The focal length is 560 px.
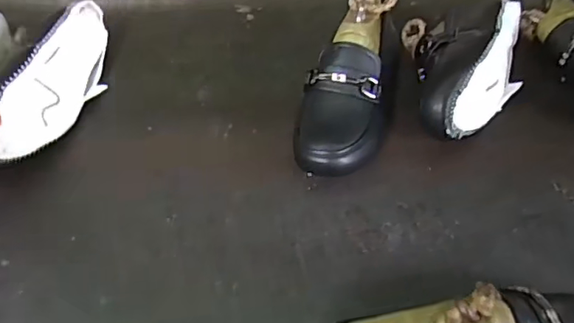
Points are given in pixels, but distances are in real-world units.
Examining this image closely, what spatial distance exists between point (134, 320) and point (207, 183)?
0.491 feet

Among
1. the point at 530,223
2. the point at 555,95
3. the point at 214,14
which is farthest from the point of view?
the point at 214,14

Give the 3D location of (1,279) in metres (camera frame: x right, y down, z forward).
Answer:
(-0.235, 0.097, 0.438)

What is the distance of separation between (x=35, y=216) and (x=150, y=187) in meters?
0.11

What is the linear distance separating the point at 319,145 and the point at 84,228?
0.731 feet

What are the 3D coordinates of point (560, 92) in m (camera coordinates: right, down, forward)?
(0.289, -0.074, 0.642)

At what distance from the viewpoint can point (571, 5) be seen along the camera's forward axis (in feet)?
2.21

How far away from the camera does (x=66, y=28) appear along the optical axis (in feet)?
1.86

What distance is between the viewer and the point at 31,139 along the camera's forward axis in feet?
1.64

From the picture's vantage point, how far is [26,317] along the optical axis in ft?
1.37

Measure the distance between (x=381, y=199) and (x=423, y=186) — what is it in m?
0.04

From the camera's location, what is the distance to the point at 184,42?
666mm

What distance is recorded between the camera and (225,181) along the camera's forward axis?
530 millimetres

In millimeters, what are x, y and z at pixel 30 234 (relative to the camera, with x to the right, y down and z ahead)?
(-225, 64, 467)

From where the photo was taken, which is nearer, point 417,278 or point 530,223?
point 417,278

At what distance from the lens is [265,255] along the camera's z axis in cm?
47.5

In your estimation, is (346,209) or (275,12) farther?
(275,12)

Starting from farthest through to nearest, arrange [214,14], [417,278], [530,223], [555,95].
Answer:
[214,14] > [555,95] > [530,223] > [417,278]

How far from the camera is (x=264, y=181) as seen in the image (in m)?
0.53

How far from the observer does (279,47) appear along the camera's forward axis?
67.2 cm

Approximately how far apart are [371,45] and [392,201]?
0.518ft

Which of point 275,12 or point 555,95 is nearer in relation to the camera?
point 555,95

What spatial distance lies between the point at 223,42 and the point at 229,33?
0.02 m
